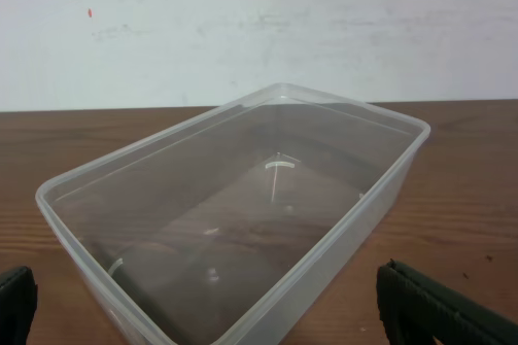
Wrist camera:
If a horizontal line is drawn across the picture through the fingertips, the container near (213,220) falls above it.
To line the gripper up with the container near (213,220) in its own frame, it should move 0.4 cm to the left and 14.3 cm down.
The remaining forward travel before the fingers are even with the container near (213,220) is 22.2 cm.
